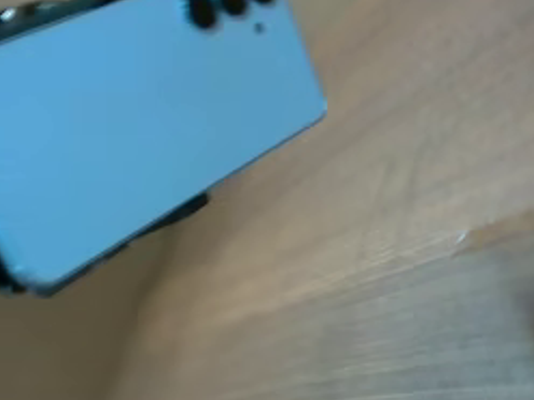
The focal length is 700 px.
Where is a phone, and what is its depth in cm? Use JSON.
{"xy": [87, 121], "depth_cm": 21.5}
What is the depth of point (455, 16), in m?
0.503
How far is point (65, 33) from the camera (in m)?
0.213
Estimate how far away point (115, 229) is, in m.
0.219
